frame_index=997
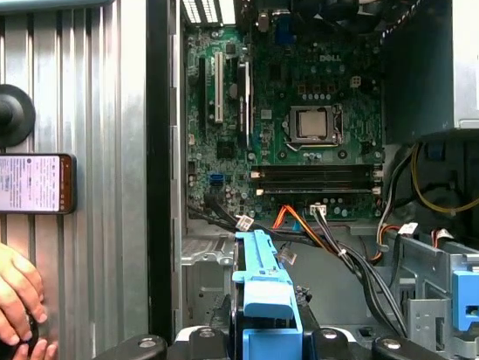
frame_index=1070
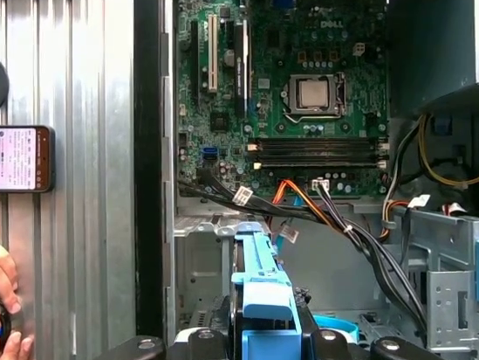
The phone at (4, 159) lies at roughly 402 millimeters from the camera.
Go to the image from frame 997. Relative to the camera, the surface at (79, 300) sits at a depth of 461 millimeters.
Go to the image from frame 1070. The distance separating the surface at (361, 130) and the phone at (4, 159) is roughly 420 millimeters.
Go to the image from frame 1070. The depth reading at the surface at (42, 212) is 414 millimeters.
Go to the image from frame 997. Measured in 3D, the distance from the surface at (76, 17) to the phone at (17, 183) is 233 millimeters.
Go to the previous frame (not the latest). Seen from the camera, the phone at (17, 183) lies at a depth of 449 millimeters.
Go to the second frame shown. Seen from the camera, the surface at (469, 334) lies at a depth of 259 millimeters.
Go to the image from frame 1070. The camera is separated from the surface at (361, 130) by 401 millimeters.
